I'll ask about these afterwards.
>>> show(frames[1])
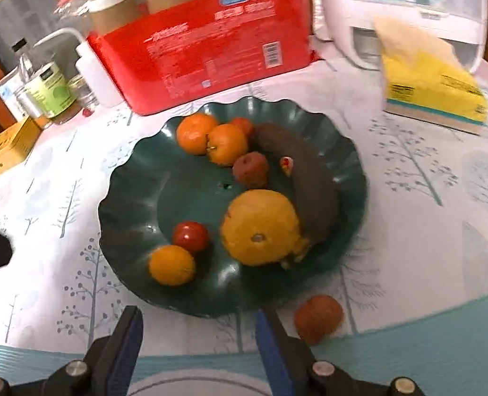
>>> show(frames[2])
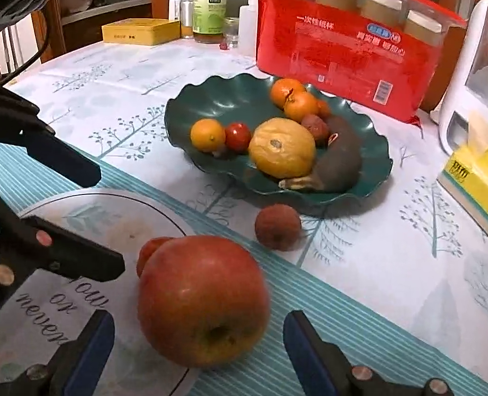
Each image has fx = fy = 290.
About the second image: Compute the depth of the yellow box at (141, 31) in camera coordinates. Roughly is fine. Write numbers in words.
twenty-one inches
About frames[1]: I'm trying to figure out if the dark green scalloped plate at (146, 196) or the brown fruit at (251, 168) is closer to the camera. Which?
the brown fruit
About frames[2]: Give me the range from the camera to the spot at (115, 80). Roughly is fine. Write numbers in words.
sixteen inches
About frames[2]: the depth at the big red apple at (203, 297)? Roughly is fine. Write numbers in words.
four inches
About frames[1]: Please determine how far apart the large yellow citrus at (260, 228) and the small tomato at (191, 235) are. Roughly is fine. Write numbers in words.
two inches
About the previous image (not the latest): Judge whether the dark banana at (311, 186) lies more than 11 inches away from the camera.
no
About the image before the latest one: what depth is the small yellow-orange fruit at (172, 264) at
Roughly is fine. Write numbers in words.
seven inches
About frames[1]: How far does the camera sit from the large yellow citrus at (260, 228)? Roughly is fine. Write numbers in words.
seven inches
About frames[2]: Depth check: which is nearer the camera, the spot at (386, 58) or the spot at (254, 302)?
the spot at (254, 302)
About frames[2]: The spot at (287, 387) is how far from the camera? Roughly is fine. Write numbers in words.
five inches
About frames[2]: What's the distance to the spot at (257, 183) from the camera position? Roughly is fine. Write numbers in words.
nine inches
